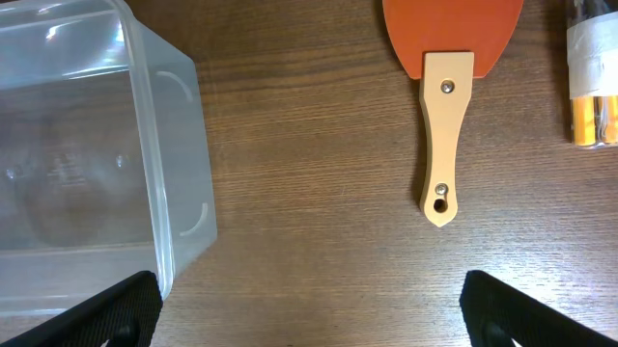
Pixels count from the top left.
**Say which is more distant from the camera: point column 407, row 316 or point column 456, row 115.**
point column 407, row 316

**0.13 meters — is point column 421, row 245 closer than that to the camera? (yes/no)**
no

**From this vantage point, how far off is point column 500, row 102, in m?**
0.240 meters

